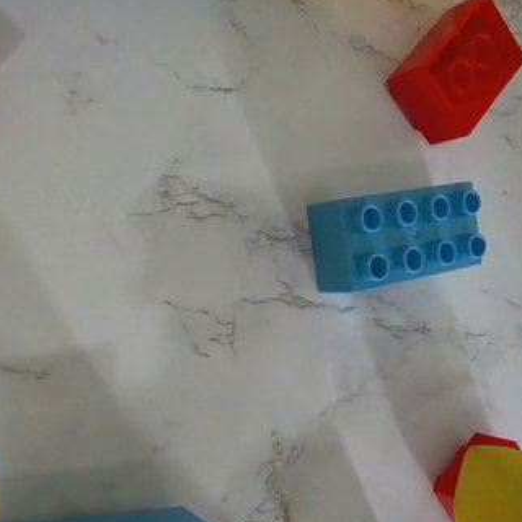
To push the small red lego at 457,67 off the nearer of the photo's left and right edges, which side of it do I poke, right or left? Answer in JSON.
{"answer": "left"}
Is the small red lego at 457,67 lost if only the right half of the frame is kept? Answer in JSON.
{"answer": "no"}
If the image were mistakenly rotated 180 degrees, which side of centre would the eight-stud blue lego at 398,235 land on, right or left? Answer in JSON.
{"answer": "left"}
